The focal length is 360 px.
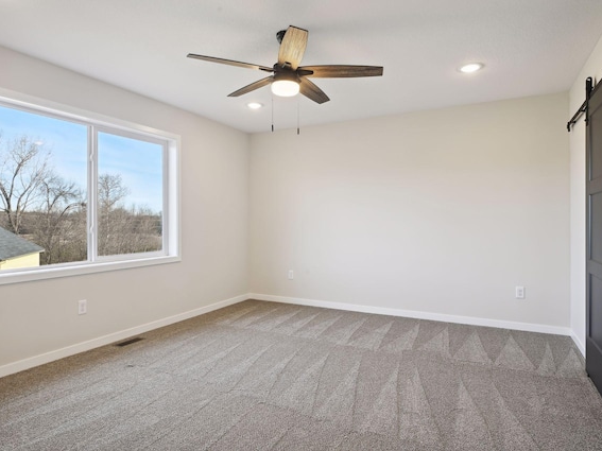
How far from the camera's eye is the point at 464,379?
2729 mm

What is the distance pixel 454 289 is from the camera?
4281 millimetres

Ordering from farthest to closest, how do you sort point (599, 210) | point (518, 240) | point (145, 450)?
1. point (518, 240)
2. point (599, 210)
3. point (145, 450)

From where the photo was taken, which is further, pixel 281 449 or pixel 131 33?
pixel 131 33

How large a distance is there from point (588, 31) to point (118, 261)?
455 cm

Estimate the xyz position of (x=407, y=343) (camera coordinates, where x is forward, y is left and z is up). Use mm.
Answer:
(3543, -1061, -1177)

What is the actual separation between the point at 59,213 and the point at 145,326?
1.47 meters

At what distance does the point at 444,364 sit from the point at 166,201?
354cm

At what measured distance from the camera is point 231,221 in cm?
531

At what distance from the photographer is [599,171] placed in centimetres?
253

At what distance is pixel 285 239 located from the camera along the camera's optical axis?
17.8ft

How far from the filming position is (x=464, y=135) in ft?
13.9

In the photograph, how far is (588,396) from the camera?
244cm

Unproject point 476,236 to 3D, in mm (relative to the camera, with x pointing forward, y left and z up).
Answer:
(4176, -2062, -125)

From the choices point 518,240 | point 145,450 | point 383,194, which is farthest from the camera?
point 383,194

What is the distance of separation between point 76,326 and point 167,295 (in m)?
1.06

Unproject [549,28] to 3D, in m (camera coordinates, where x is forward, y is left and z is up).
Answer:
(2.51, -1.76, 1.40)

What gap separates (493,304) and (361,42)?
3.20 meters

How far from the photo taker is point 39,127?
10.4ft

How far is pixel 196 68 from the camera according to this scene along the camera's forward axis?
318cm

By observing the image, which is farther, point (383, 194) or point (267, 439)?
point (383, 194)

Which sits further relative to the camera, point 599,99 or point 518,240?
point 518,240

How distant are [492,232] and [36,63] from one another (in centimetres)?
480
